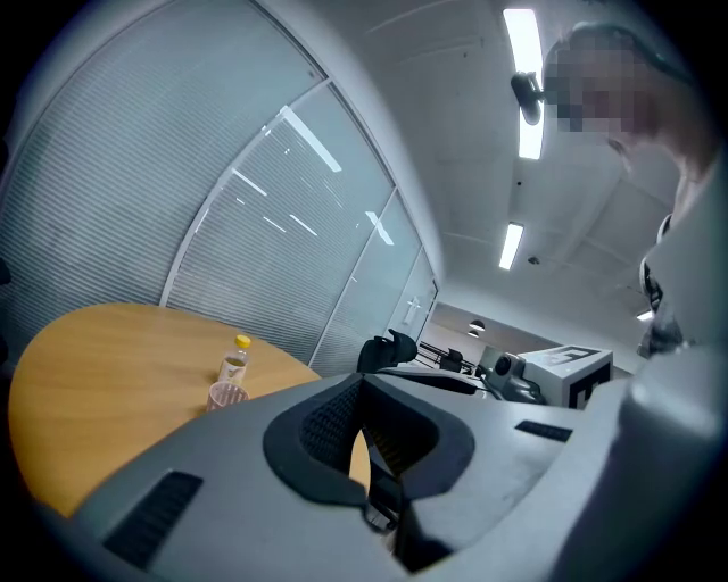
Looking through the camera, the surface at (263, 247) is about 0.87 metres away.
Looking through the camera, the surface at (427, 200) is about 2.15 metres away.
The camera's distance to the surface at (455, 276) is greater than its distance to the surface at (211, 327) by 3.29 metres.
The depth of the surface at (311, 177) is 0.94 metres.
